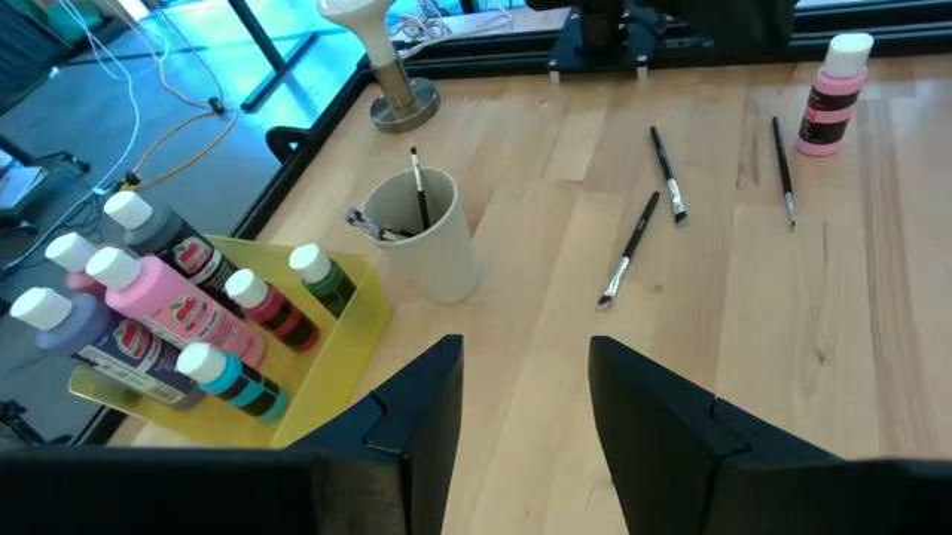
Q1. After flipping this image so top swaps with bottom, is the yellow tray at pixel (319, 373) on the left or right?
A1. left

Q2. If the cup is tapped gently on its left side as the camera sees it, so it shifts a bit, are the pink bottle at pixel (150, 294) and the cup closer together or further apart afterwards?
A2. further apart

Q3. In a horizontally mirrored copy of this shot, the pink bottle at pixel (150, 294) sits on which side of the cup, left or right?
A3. right

